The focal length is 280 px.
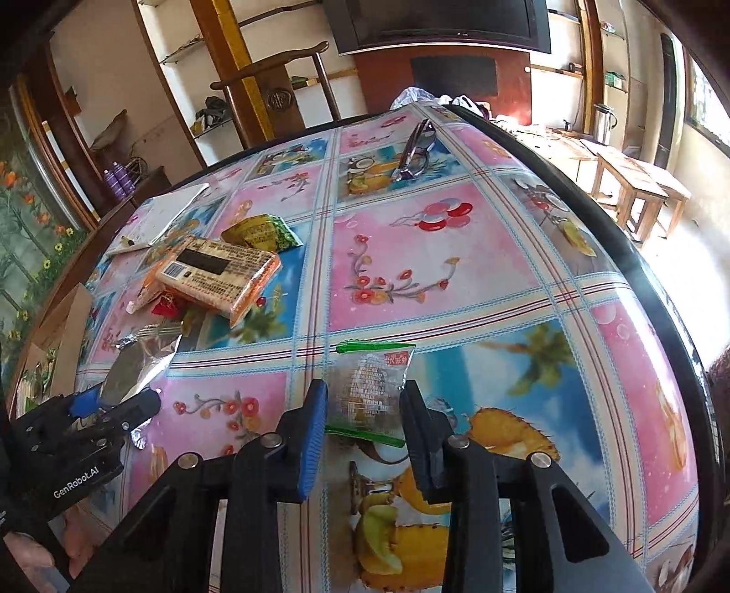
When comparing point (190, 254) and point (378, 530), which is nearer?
point (378, 530)

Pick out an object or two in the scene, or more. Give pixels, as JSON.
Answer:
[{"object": "clear green-edged snack packet", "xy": [369, 388]}]

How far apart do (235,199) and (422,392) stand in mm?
342

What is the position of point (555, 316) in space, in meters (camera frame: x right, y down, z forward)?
(0.105, 0.001, 0.124)

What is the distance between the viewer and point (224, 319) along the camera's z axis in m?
0.190

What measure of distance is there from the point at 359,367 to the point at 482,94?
179.6cm

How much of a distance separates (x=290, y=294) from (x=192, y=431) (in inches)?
4.49

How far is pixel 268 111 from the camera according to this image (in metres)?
0.809

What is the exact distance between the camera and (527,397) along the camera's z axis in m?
0.109

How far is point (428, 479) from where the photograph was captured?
66mm

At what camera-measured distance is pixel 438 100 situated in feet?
3.256

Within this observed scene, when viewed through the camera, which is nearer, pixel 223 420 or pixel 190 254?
pixel 223 420

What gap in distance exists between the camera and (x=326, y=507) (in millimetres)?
104

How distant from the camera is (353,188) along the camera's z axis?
0.863 feet

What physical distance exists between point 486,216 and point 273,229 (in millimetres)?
167

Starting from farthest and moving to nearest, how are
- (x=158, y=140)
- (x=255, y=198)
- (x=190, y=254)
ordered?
1. (x=158, y=140)
2. (x=255, y=198)
3. (x=190, y=254)

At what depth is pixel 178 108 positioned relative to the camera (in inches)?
33.90

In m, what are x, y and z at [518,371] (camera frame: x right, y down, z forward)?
(0.076, 0.027, 0.118)
